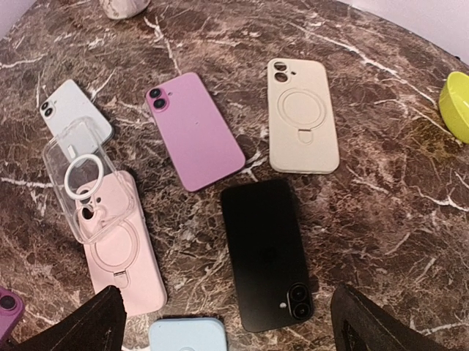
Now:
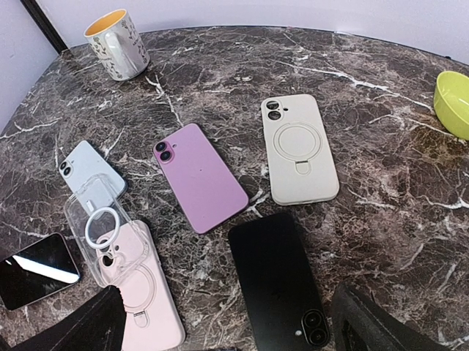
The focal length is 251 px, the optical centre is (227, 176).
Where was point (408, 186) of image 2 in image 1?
[403, 174]
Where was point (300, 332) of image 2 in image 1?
[285, 304]
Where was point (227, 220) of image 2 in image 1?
[220, 180]
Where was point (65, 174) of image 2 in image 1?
[46, 115]
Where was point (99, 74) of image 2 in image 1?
[93, 11]
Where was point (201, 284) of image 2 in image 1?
[187, 245]
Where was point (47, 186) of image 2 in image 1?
[25, 128]
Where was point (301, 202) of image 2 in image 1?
[299, 172]
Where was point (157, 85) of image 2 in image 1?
[157, 27]
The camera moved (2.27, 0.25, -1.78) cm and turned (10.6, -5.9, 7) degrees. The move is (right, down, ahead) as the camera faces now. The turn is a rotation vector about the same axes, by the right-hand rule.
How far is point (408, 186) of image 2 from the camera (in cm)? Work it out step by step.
Same point in image 1: (403, 174)
Lens distortion: too large to triangulate
Depth ≈ 24.4 cm
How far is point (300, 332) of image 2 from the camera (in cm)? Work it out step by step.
Same point in image 1: (285, 304)
Lens distortion: too large to triangulate
Depth ≈ 19.7 cm
